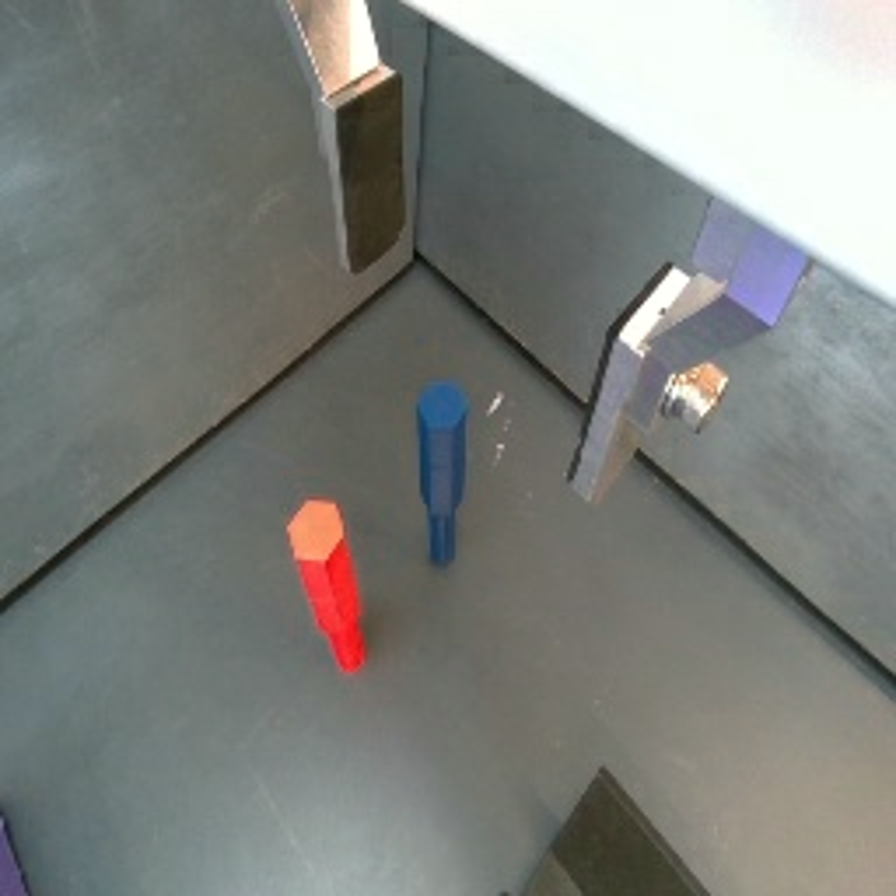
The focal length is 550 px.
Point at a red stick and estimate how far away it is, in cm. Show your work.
Pixel: (330, 582)
Edge pixels: (305, 592), (356, 579)
Span in the image = √((356 - 305)² + (592 - 579)²) = 53 px
Physical span ≈ 2.2 cm
Depth = focal length · physical span / span in the image = 550 · 2.2 / 53 = 22.8 cm
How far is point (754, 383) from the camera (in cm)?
31.6
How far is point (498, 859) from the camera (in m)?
0.25
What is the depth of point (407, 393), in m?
0.38
